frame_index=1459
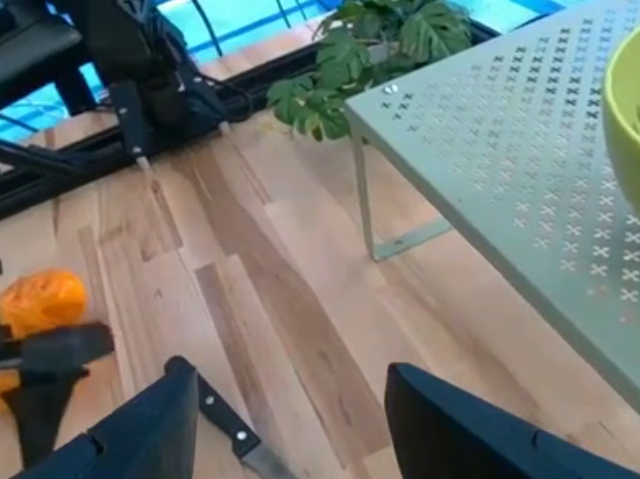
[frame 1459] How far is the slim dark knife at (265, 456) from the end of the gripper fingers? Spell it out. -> two hundred sixty-six millimetres
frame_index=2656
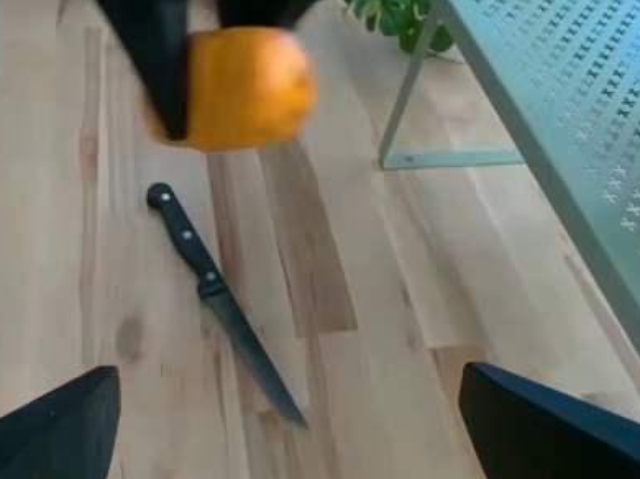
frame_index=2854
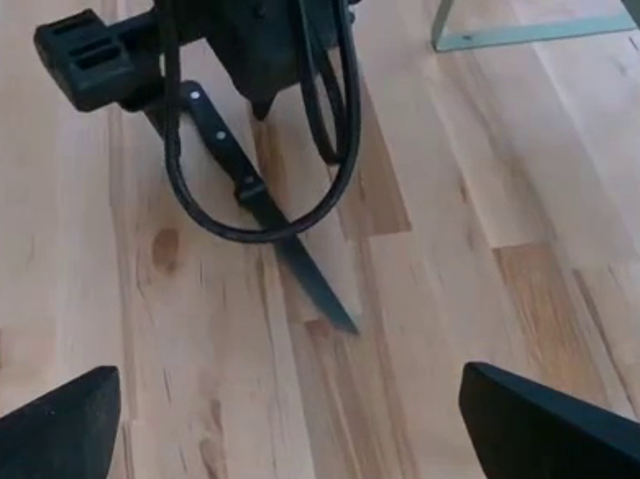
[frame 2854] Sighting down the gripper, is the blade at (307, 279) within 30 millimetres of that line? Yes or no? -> no
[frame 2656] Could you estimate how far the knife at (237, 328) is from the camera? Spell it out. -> three hundred fifty-one millimetres
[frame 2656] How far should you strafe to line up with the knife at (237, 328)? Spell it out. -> left by nineteen millimetres
